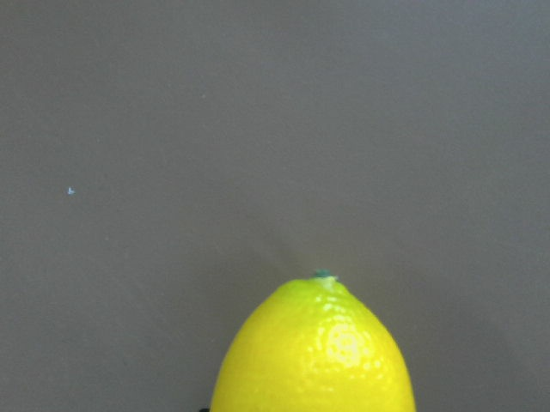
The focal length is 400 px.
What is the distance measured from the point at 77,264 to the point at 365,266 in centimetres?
11.4

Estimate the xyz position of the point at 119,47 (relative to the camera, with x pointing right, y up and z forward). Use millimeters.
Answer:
(-63, 65, 162)

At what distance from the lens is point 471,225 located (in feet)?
0.508

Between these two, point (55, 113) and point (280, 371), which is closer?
point (280, 371)

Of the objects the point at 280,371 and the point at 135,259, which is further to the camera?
the point at 135,259

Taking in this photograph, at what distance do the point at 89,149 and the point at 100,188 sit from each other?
0.054 feet

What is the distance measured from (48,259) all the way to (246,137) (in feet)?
0.307

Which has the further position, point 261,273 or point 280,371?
point 261,273

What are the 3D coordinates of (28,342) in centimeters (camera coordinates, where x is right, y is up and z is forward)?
(-9.9, -5.4, 16.0)

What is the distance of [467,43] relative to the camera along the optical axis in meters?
0.157

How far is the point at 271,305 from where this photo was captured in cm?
12.1

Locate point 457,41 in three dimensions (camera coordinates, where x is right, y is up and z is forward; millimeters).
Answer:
(72, 66, 157)

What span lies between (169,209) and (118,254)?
2.7 centimetres

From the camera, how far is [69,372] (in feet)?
0.522

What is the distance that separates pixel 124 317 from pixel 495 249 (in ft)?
0.485

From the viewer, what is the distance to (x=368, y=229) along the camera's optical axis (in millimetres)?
156

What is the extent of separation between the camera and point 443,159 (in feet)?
0.511

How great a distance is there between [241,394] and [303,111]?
10.4 cm

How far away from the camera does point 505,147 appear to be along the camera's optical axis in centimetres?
15.5

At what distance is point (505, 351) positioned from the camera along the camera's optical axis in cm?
15.3

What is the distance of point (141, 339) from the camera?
0.158 meters
